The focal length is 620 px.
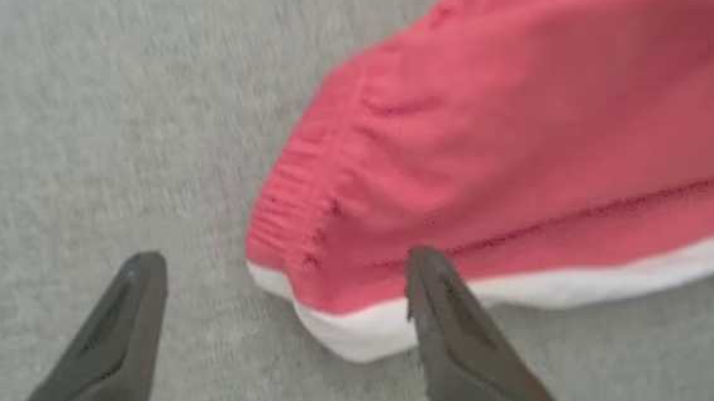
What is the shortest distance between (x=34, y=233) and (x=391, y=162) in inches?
3.50

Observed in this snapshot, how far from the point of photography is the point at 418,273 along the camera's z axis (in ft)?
0.32

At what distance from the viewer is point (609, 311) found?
182mm

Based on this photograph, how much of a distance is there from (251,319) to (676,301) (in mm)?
124

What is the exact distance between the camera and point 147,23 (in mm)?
172

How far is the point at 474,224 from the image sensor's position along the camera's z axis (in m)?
0.15

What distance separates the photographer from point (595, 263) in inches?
6.81

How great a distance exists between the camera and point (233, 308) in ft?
0.50

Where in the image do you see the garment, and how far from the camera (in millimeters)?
[674, 86], 166 millimeters

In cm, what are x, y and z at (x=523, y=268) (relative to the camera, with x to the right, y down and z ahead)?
(4.2, 1.8, 16.4)

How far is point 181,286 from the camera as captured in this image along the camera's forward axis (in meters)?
0.15

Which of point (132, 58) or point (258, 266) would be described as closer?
point (258, 266)

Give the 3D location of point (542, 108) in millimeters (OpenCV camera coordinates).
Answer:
(39, -20, 139)

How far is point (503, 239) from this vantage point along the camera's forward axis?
163 mm

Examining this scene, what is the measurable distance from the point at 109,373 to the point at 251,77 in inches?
4.48

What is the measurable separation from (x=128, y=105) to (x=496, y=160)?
0.10 m

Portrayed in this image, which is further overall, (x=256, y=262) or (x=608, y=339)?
(x=608, y=339)

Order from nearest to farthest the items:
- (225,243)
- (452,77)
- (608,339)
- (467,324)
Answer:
(467,324), (452,77), (225,243), (608,339)
